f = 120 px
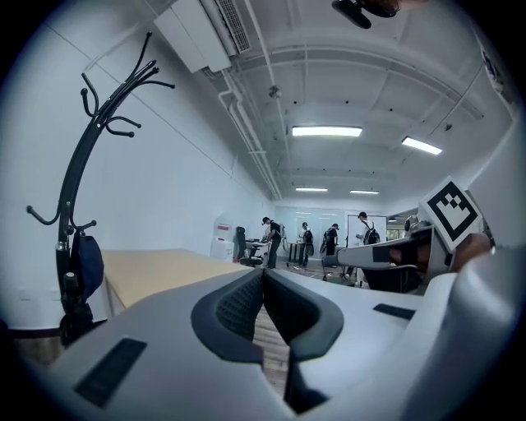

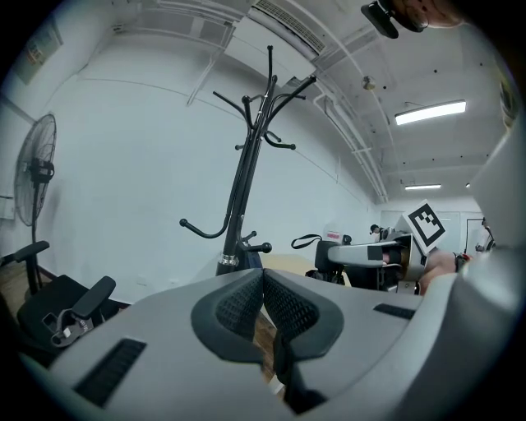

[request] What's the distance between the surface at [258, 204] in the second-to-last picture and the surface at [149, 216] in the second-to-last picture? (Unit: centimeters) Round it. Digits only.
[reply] 350
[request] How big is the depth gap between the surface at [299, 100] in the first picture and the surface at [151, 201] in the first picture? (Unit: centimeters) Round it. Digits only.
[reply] 108
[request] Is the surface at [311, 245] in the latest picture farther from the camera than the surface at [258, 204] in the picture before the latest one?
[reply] No.
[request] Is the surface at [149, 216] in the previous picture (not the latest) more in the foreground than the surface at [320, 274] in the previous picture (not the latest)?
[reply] Yes.
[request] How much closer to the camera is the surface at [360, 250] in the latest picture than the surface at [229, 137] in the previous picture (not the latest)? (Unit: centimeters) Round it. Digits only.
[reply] 222
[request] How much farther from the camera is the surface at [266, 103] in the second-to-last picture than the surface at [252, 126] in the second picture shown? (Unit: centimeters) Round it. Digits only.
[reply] 199
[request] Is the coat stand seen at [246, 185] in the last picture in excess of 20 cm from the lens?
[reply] Yes.
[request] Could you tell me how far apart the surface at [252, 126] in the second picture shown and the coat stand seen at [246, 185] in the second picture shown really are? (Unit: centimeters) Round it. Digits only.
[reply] 20
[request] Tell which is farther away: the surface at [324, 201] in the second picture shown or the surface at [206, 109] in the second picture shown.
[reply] surface at [324, 201] in the second picture shown
